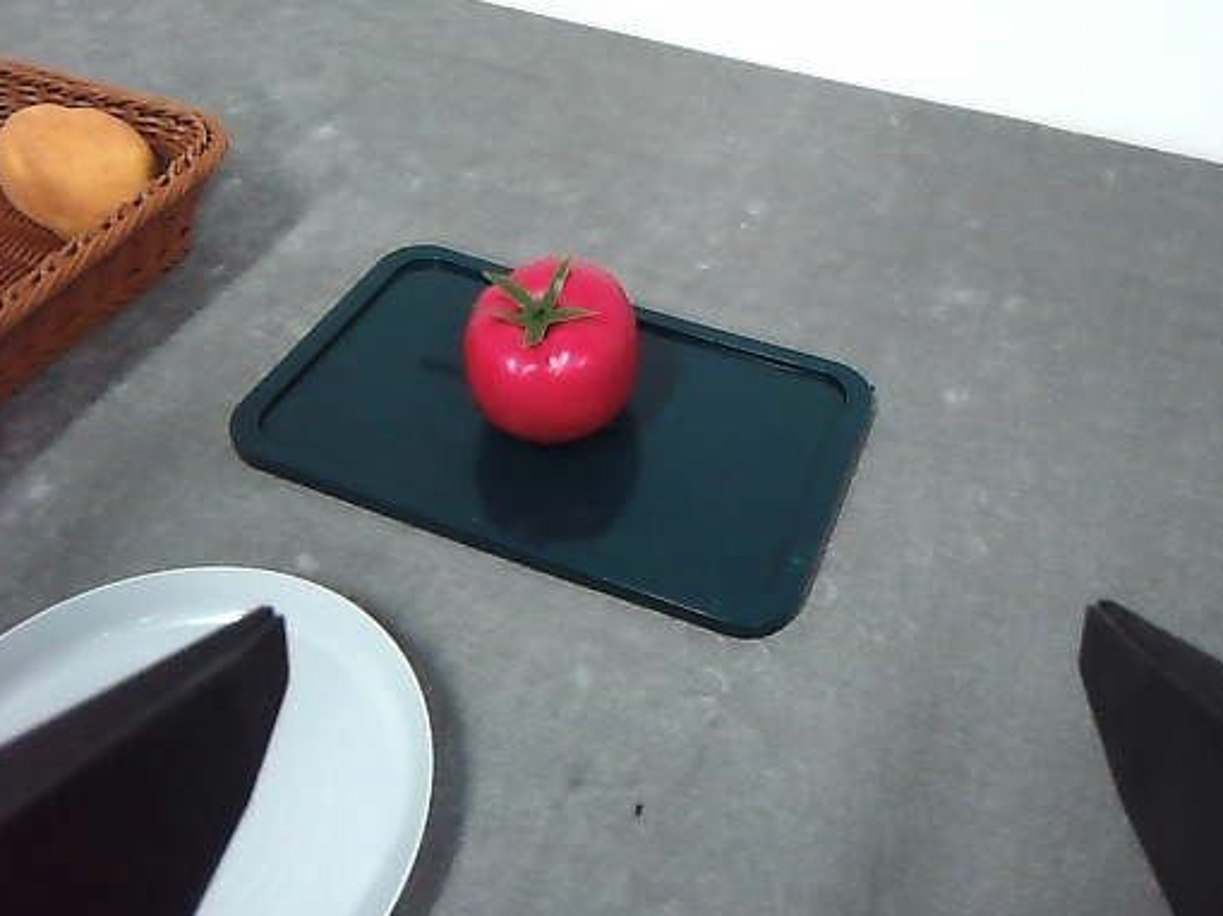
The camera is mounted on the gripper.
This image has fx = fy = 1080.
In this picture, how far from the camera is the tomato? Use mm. 455
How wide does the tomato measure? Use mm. 75
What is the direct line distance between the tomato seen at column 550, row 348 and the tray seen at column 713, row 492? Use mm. 97
